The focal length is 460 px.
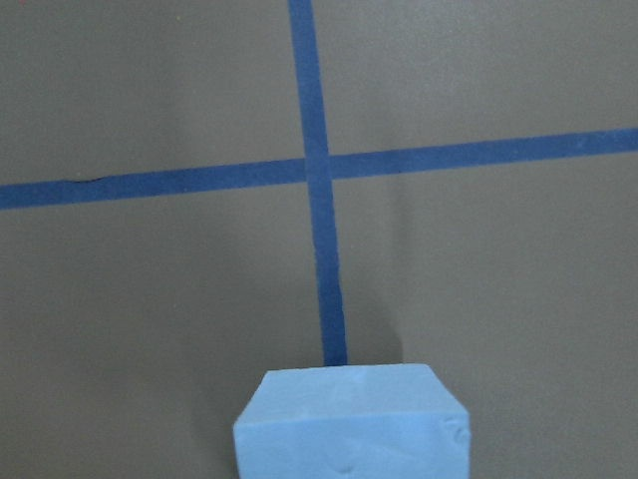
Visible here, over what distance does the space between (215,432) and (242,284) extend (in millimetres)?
61

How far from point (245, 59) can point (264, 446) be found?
0.146m

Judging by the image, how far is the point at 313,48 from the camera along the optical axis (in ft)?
0.625

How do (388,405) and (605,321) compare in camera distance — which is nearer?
(388,405)

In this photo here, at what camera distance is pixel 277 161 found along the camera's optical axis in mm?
190

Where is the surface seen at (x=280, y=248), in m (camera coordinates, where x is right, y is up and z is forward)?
(-0.016, -0.003, 0.189)

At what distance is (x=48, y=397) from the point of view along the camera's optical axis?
189 millimetres

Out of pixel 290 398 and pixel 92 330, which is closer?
pixel 290 398

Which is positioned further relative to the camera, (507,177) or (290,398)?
(507,177)

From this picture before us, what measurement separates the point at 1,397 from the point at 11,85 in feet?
0.422

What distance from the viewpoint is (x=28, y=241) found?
18.9 cm

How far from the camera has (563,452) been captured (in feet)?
0.617

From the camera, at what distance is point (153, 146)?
0.623 ft

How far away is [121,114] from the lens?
0.190 m

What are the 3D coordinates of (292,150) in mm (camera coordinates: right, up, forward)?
(-11, 37, 190)

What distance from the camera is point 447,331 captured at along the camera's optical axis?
18.9 cm

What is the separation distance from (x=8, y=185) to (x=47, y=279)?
0.042 m

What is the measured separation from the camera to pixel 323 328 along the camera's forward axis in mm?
189

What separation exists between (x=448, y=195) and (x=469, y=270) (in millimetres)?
32

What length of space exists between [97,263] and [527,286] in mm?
176

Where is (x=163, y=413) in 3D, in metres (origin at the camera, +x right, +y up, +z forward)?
(-0.063, -0.070, 0.188)
